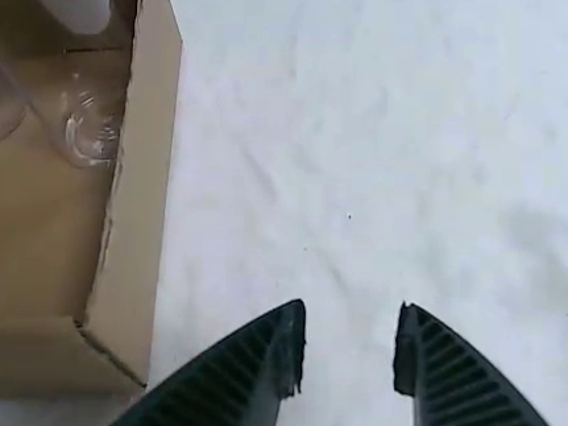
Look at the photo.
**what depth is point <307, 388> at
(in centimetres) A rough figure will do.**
About 19 centimetres.

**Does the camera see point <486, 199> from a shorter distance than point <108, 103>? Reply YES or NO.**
YES.

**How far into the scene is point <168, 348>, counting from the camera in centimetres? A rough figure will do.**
About 21 centimetres.

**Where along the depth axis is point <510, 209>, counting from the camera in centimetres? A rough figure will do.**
About 22 centimetres.

